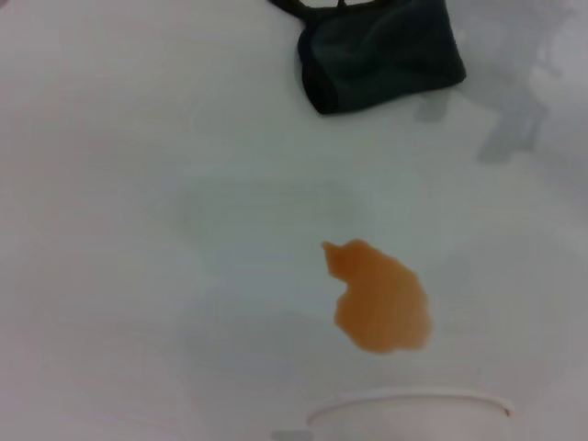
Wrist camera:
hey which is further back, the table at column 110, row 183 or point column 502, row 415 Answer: table at column 110, row 183
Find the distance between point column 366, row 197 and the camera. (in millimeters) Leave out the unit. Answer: 323
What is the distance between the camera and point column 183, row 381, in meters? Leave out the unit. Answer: 0.250
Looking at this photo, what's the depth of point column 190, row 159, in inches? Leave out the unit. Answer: 13.1
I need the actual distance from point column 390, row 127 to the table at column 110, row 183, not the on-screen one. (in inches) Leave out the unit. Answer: 6.9
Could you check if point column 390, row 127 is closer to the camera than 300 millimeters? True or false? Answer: false
